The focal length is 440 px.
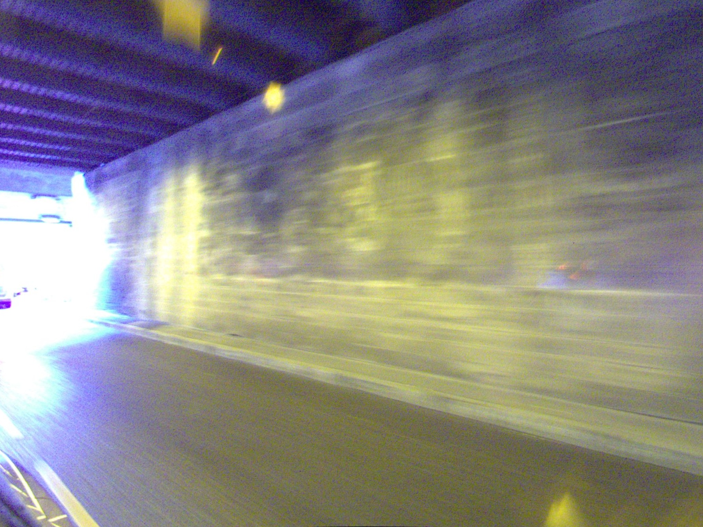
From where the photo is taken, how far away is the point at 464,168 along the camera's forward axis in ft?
16.3

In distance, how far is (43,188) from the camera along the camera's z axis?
63.2ft

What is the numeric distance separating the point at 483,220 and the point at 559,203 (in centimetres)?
82

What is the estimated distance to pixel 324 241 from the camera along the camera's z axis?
260 inches

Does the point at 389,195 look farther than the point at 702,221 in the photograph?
Yes

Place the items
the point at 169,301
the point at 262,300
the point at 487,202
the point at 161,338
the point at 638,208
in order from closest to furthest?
the point at 638,208
the point at 487,202
the point at 262,300
the point at 161,338
the point at 169,301

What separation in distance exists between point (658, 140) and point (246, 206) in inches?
253

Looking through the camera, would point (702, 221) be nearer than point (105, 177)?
Yes

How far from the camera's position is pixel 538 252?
4368mm

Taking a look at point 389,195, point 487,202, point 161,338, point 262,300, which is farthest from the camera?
point 161,338

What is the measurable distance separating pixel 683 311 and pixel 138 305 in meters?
11.6

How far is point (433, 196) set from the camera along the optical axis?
5255mm

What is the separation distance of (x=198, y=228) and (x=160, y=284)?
2.39 metres

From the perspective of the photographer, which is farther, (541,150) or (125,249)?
(125,249)

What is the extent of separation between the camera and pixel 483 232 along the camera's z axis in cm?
479

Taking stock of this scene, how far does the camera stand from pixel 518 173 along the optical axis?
4.53m

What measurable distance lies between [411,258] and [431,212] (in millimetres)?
622

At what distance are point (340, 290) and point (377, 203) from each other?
1326 mm

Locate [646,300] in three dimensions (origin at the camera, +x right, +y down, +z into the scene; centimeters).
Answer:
(256, 31, 370)

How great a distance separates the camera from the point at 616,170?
389 cm

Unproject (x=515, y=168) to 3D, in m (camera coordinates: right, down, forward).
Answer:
(1.72, -0.97, 4.53)

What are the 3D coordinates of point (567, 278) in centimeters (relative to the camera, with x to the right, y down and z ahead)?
(209, 14, 415)

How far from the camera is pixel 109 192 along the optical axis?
13349 mm
